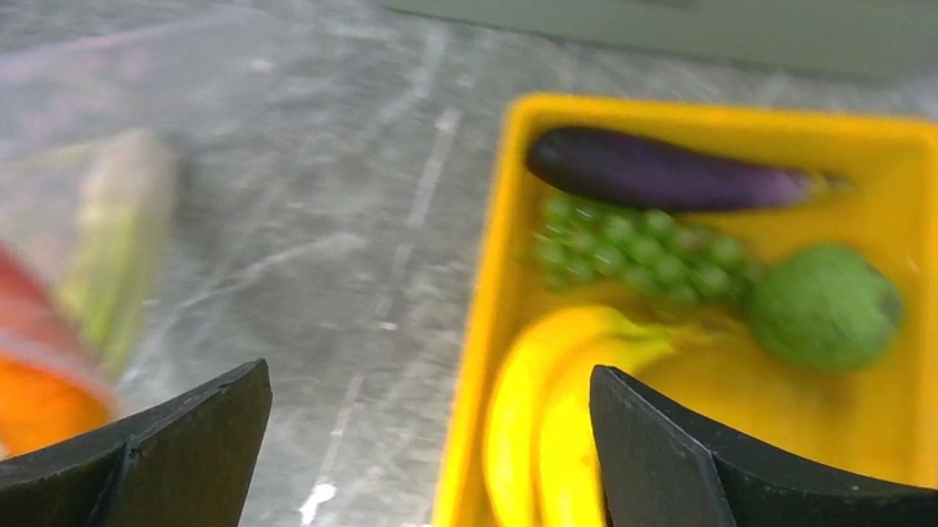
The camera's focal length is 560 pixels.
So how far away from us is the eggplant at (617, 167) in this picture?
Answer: 33.5 centimeters or so.
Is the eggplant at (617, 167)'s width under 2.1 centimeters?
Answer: no
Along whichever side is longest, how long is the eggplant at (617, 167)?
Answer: About 16.8 centimeters, I think.
